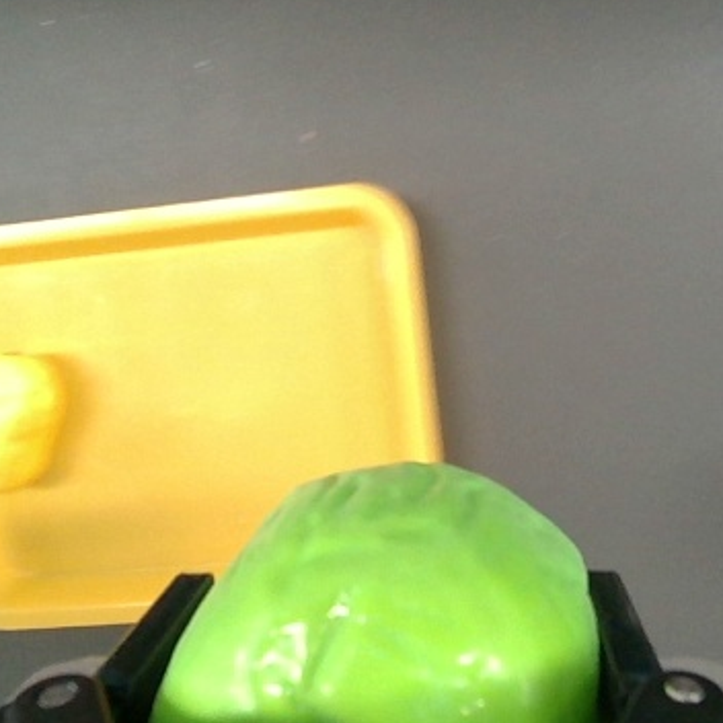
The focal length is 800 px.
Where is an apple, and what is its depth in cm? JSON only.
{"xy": [376, 650], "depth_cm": 12.0}
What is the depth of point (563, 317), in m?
0.503
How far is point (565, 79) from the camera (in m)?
0.487
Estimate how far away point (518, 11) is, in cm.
48.5
